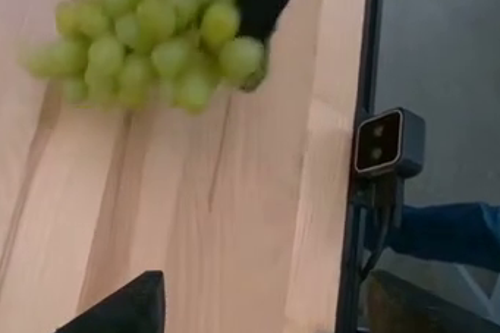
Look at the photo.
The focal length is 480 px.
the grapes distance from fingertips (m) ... 0.186
